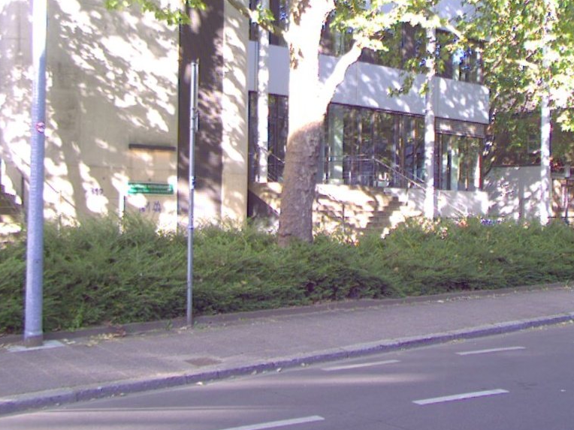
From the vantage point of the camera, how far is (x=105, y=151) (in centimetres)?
1737

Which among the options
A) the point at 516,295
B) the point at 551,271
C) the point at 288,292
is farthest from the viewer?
the point at 551,271

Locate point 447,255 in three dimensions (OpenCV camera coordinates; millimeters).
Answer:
(2877, 701, 13379)

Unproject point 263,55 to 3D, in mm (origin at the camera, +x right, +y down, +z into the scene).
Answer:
(-680, -4423, 21434)

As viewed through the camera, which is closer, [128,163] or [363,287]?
[363,287]

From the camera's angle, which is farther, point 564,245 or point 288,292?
point 564,245

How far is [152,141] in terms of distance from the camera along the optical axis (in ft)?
59.4

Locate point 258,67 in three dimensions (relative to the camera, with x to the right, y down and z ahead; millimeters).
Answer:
(-811, -4101, 21428)

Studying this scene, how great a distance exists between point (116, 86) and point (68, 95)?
1.22 metres

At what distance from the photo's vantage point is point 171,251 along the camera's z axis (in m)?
10.6

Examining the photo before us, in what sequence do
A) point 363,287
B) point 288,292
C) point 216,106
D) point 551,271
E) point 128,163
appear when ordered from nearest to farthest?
point 288,292 < point 363,287 < point 551,271 < point 128,163 < point 216,106

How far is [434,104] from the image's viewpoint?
1032 inches

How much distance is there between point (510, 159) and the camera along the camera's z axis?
49.1 metres

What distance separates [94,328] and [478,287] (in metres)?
7.40

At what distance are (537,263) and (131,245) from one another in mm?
8342

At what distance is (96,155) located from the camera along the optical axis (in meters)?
17.2

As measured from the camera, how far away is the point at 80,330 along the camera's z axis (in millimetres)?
8526

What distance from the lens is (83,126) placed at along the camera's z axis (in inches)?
669

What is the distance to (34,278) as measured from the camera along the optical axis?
7.97m

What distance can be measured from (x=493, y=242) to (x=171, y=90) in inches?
338

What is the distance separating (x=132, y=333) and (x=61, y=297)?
1.02 meters

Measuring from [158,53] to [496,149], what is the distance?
36.1m
